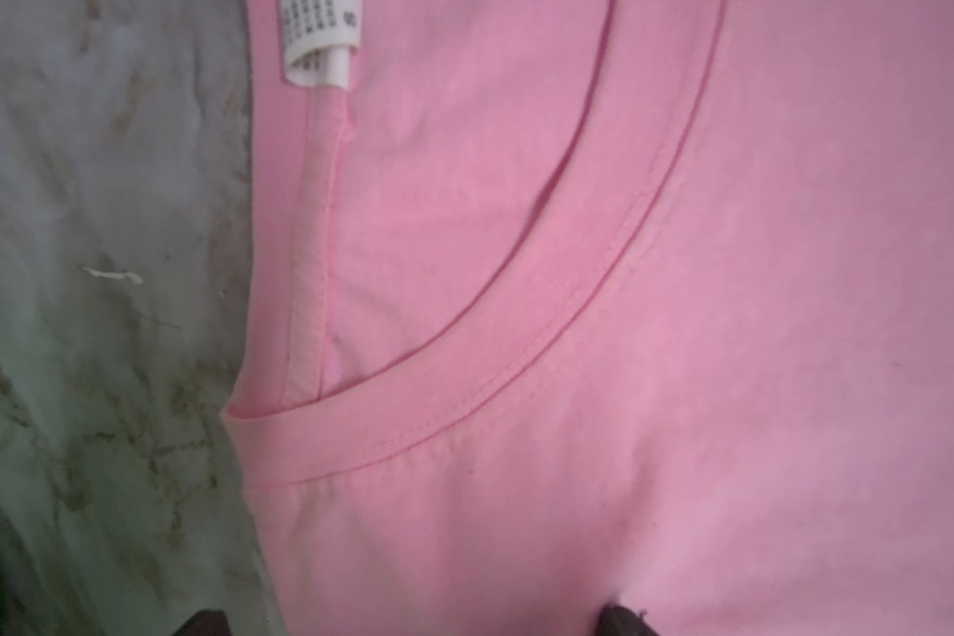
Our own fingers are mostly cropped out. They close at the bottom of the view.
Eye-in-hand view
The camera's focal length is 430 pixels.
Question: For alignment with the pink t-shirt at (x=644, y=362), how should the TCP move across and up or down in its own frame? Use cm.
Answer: Move the gripper 4.7 cm right and 5.1 cm up.

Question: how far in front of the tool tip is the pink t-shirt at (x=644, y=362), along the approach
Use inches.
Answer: I'd say 0.8 in.

